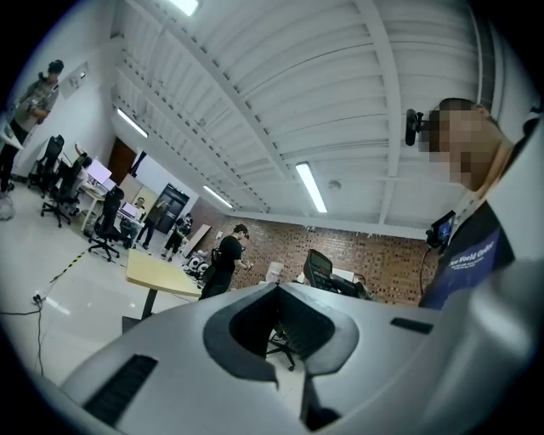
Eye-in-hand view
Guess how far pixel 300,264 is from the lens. 2.74 m
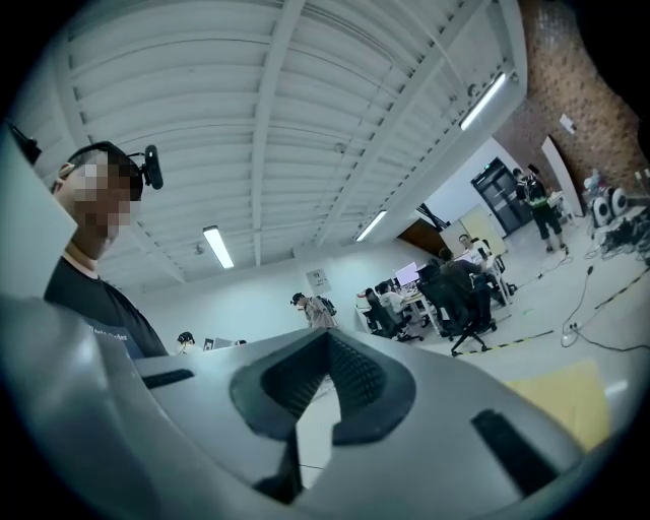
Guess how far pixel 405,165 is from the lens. 2.12 m
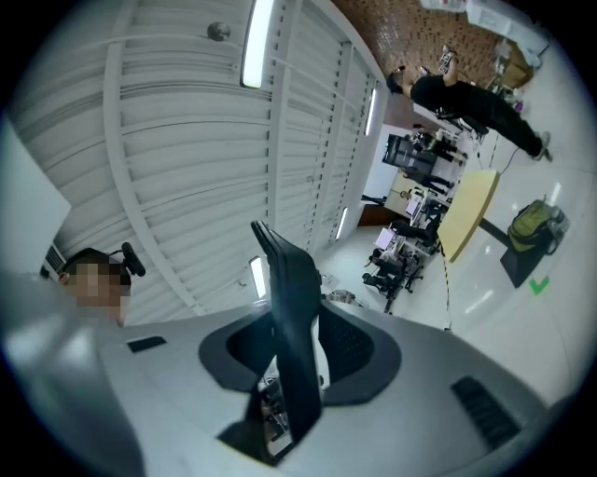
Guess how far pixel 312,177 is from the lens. 2.79 m
